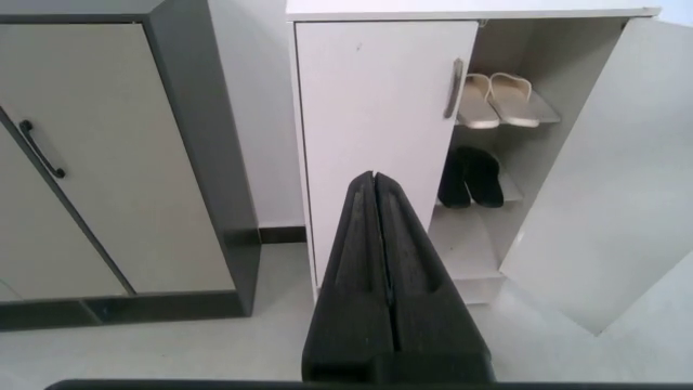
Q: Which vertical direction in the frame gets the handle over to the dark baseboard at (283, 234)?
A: down
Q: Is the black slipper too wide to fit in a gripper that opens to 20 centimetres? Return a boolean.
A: False
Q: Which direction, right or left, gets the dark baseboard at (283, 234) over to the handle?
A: left
